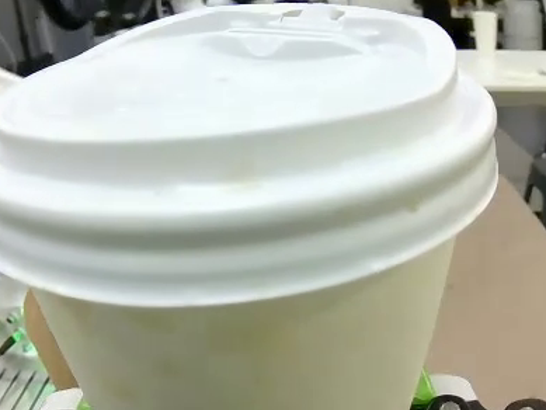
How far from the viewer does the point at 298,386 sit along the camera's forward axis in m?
0.07

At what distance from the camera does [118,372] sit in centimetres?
6.9

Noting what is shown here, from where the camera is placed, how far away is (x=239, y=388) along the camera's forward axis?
66 mm

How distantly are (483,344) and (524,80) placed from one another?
3.983ft

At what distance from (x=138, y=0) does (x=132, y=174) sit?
1.053ft

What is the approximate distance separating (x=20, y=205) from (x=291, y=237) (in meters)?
0.03

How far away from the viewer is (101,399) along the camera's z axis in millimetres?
76

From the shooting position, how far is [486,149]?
6.6cm

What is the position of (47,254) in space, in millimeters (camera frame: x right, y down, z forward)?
(-27, 6, 57)

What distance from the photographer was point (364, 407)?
7.7 cm

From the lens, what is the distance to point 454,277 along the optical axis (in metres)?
0.59

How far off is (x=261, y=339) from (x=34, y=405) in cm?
73.0

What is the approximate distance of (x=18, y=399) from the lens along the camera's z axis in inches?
25.89

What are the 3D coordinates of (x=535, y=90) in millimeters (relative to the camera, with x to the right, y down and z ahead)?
(780, -334, 1352)

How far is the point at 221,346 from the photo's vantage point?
62mm

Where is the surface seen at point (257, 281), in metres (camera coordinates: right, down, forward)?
(-0.002, 0.008, 0.054)
